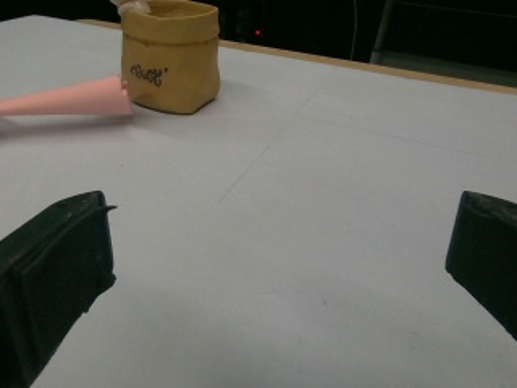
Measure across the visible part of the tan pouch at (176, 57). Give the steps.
Actual size: about 7.7 cm
Opposite edges: (121, 57), (217, 57)
Size in the image = 217 - 121 = 96 px
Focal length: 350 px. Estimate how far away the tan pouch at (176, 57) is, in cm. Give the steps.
Depth = focal length * actual size / size in the image = 350 * 7.7 / 96 = 28.1 cm
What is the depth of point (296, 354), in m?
0.135
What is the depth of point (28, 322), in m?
0.059
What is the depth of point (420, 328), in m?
0.146
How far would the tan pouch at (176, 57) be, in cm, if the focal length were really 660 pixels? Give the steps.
Depth = focal length * actual size / size in the image = 660 * 7.7 / 96 = 52.9 cm
